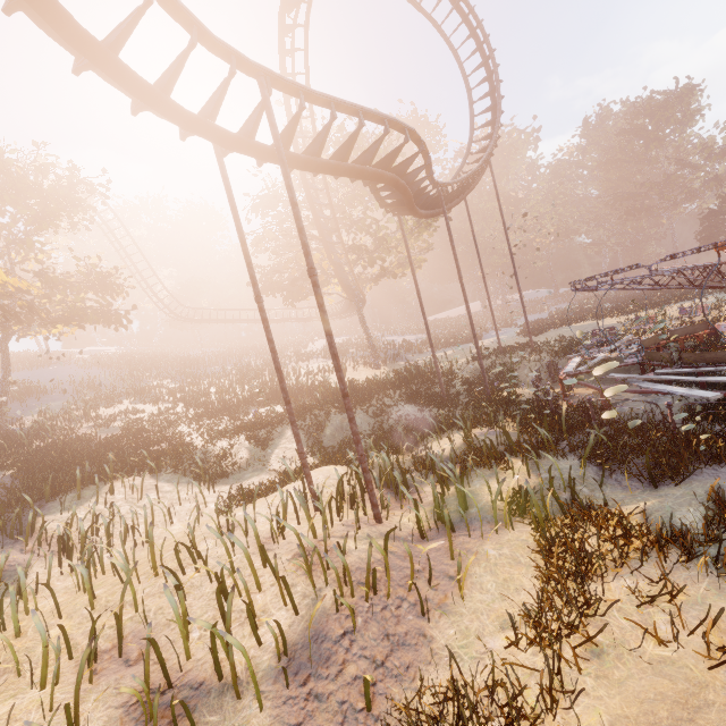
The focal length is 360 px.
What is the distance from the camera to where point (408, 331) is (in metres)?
56.5

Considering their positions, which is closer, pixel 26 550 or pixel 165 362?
pixel 26 550

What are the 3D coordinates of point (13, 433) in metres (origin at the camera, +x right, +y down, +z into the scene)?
(-19.45, 3.94, 20.17)

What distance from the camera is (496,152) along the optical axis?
67.8 m

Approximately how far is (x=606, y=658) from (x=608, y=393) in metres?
5.73

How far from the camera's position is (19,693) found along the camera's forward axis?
484 cm

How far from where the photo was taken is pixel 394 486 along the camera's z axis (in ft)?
30.4

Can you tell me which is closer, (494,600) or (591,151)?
(494,600)

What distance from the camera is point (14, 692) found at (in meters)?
4.89

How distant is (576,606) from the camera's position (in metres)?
4.57

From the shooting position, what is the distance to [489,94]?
897 inches

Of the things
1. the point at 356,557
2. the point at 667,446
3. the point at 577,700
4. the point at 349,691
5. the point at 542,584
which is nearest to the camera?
the point at 577,700

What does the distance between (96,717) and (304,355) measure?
1428 inches

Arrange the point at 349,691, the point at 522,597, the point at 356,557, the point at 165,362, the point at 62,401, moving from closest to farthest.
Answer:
the point at 349,691 < the point at 522,597 < the point at 356,557 < the point at 62,401 < the point at 165,362

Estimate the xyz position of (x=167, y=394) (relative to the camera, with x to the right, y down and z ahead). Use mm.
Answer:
(-15153, 2416, 28109)

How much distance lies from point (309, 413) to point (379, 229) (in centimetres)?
1504

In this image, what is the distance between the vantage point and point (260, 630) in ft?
17.9

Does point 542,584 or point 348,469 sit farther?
point 348,469

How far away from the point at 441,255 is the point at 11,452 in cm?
6447

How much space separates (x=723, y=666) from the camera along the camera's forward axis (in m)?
3.70

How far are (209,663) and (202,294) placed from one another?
2289 inches

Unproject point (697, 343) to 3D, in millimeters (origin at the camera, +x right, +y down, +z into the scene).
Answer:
(13481, -801, 14648)

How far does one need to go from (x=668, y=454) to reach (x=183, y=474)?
49.5 feet
